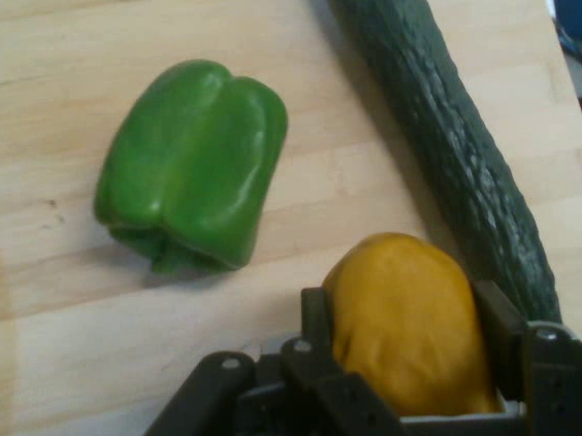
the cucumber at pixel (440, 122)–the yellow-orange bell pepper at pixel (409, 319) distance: 14 cm
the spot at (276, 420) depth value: 13 cm
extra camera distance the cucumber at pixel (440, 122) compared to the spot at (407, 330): 11 cm
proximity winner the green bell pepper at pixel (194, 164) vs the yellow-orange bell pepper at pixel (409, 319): The yellow-orange bell pepper
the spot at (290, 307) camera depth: 29 cm
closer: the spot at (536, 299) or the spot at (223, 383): The spot at (223, 383)
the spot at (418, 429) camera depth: 11 cm
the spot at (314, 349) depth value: 14 cm
